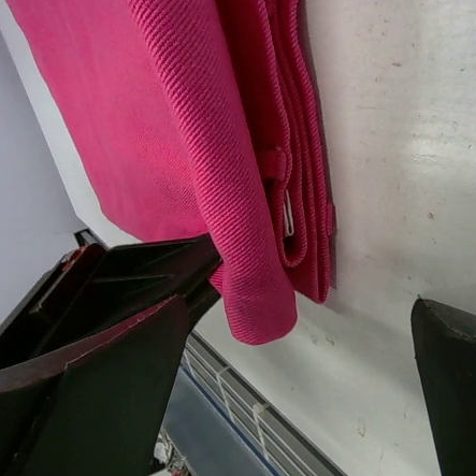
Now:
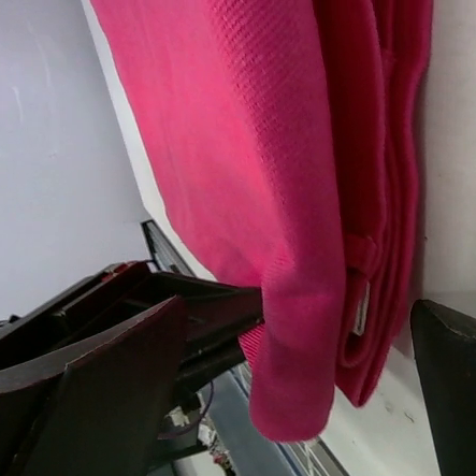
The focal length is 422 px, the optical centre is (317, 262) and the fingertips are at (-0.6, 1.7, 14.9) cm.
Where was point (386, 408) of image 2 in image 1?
[311, 341]
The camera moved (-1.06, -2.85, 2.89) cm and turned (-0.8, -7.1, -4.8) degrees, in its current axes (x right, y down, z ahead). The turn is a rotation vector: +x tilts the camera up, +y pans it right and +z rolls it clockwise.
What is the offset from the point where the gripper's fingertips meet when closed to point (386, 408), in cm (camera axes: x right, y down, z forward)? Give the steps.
In image 1: (311, 341)
Lens distortion: small
With the camera's turn undone = (311, 341) rotated by (0.8, 7.1, 4.8) degrees = (357, 337)
Shift in y = 337 − 408 = -71 px
Pixels from centre = 337 − 262 = 75 px
Depth = (focal length × move down − pixels from centre × move ahead) ÷ shift = (422 × (-2.85) − 75 × 2.89) ÷ (-71) = (-1202.7 − 216.75) ÷ (-71) = -1419.45 ÷ (-71) = 20.0 cm
Right of the camera = (x − centre x) × depth ÷ focal length = (386 − 317) × 20.0 ÷ 422 = 3.3 cm
Down from the camera = (y − centre y) × depth ÷ focal length = (408 − 262) × 20.0 ÷ 422 = 6.9 cm
From the fingertips = (right, down, depth) − fingertips = (3.3, 6.9, 20.0) − (-0.6, 1.7, 14.9) = (3.9, 5.2, 5.1) cm
Between the fingers? no
